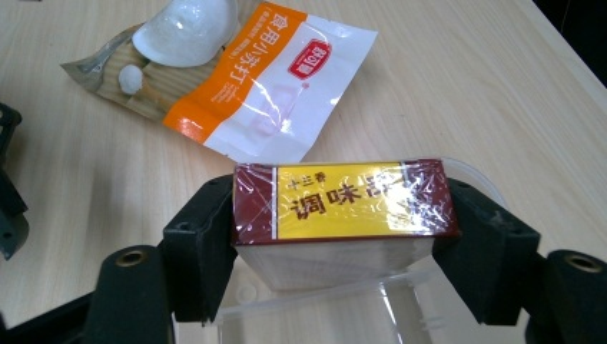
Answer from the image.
### Point to a small box.
<345, 208>

### Along the viewing direction, how far away is pixel <252, 207>?
Around 7.6 cm.

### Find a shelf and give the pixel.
I can't find the shelf in this picture.

### Point to the orange-and-white packet.
<265, 86>

